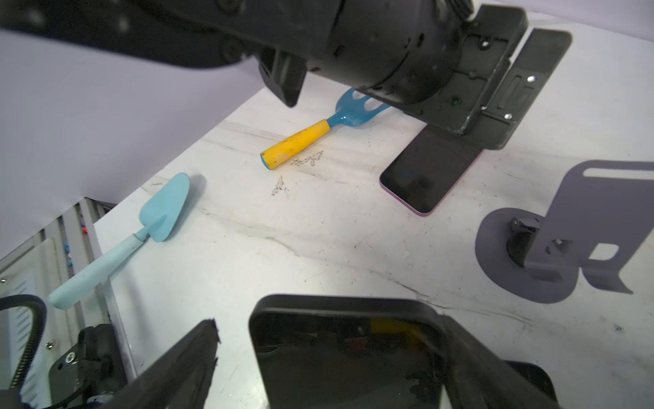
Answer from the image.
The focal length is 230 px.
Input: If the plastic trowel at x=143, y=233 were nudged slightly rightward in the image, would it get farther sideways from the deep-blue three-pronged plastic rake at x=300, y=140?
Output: no
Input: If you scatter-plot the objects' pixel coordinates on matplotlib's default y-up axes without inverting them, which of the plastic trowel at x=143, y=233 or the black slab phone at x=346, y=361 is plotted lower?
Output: the plastic trowel
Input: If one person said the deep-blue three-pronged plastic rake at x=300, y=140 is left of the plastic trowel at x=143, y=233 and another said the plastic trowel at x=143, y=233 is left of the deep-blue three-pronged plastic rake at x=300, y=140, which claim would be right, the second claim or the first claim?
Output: the second claim
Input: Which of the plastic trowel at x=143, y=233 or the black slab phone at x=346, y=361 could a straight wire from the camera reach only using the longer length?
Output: the plastic trowel
